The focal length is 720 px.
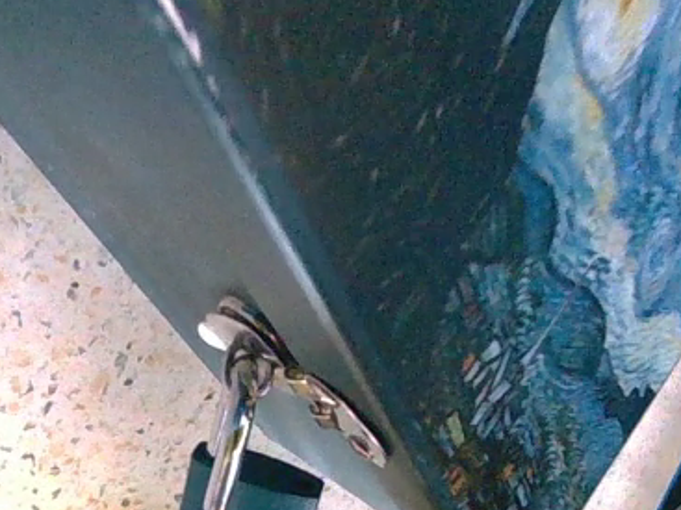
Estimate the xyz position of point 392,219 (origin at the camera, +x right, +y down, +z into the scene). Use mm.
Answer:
(5, -4, 75)

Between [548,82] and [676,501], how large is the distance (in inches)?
27.21

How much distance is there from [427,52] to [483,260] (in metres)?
0.030

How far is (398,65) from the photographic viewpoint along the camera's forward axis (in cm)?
6.9

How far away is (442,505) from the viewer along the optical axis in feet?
0.333

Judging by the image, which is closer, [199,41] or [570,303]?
[199,41]

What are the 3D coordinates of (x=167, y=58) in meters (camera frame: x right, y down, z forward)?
(-0.013, -0.015, 0.055)

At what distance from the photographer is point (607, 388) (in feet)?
0.460

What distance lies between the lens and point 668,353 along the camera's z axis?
0.168 meters

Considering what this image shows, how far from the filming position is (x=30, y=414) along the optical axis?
0.137m

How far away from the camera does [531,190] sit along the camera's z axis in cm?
9.5

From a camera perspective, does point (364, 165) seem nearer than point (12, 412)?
Yes

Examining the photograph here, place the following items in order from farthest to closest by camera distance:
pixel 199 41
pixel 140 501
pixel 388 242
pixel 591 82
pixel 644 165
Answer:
pixel 140 501
pixel 644 165
pixel 591 82
pixel 388 242
pixel 199 41

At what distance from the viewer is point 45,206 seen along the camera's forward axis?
127 mm

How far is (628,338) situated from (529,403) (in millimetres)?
39

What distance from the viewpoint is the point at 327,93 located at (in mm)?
63

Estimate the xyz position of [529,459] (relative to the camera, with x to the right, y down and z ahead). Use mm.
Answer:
(30, 33, 118)

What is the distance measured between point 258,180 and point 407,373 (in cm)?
3.4

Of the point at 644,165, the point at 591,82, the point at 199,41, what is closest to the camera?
the point at 199,41

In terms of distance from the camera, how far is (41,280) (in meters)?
0.130

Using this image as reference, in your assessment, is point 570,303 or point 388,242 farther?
point 570,303
